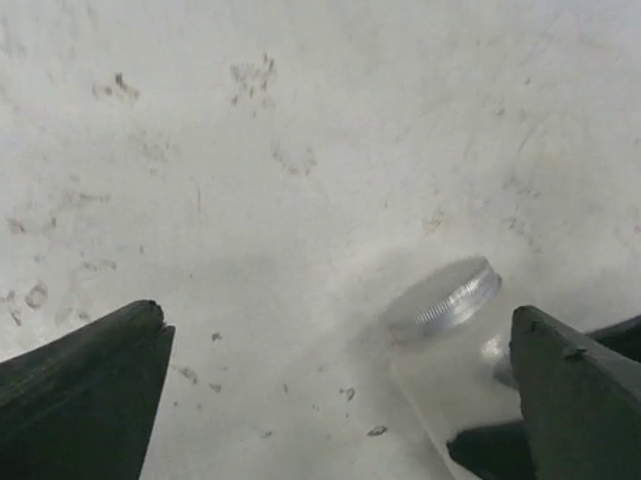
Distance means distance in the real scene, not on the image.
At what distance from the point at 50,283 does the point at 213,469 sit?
0.105m

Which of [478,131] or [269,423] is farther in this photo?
[478,131]

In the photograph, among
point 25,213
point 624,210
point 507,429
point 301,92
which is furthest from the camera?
point 624,210

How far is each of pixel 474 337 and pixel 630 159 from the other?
0.222 m

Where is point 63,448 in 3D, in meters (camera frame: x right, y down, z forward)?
(-0.042, 0.034, 0.101)

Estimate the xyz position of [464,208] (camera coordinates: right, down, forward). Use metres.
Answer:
(0.087, -0.019, 0.358)

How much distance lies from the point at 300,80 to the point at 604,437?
0.281m

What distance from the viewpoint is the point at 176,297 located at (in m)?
0.277

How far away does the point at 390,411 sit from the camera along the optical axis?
0.990 feet

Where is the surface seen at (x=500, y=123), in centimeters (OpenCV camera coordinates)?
(11.9, -7.7, 39.1)

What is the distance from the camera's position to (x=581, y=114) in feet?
1.397

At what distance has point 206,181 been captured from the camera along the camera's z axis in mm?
299

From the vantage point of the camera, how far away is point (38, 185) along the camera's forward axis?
0.878 feet

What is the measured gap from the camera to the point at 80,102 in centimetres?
28.6

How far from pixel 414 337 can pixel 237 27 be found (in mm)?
192

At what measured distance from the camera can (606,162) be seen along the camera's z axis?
16.63 inches

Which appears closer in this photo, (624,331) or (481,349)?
(624,331)

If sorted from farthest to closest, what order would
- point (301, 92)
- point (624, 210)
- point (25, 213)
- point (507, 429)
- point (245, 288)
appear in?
1. point (624, 210)
2. point (301, 92)
3. point (245, 288)
4. point (25, 213)
5. point (507, 429)

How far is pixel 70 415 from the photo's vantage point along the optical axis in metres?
0.102

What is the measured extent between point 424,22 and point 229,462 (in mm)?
289

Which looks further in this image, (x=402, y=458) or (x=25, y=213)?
(x=402, y=458)

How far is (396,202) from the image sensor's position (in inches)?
13.36

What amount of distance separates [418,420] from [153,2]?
10.03 inches
